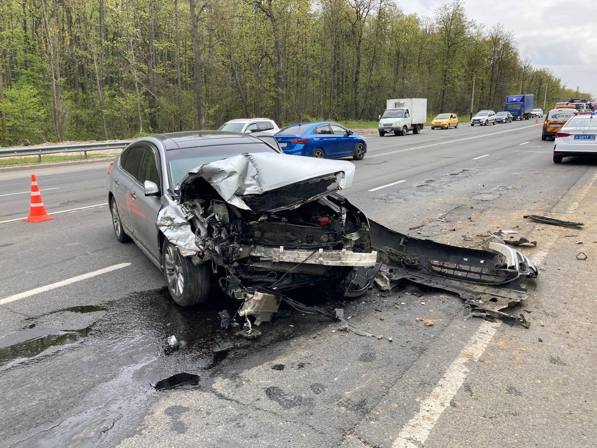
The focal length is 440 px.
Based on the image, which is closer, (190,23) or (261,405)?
(261,405)

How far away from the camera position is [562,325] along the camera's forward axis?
4.07 metres

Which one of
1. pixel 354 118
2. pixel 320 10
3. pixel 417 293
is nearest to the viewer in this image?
pixel 417 293

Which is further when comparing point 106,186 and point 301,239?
point 106,186

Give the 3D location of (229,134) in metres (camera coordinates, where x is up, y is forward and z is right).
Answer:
(1.27, 6.21, -0.98)

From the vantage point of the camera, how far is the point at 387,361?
3525 millimetres

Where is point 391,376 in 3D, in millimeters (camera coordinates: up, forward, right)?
(-1155, 3311, 704)

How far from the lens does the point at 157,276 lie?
215 inches

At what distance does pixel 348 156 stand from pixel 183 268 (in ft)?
47.4

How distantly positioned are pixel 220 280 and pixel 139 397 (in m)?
1.38

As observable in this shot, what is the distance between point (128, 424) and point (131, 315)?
69.2 inches

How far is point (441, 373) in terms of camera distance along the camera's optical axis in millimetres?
3346

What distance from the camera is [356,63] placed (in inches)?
2381

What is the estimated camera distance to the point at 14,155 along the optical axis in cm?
1841

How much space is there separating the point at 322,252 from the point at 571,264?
3643 mm

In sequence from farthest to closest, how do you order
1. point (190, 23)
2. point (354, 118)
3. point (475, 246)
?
point (354, 118) > point (190, 23) > point (475, 246)

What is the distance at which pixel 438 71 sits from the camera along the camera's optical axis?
75.7 meters

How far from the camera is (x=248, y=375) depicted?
3361 mm

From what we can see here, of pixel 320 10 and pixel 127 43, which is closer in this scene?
pixel 127 43

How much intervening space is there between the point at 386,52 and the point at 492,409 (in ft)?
224

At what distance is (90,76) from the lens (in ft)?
159

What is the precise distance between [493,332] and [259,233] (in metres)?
2.32

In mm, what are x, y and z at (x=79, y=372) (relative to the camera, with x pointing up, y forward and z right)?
(-1174, 3461, -1735)
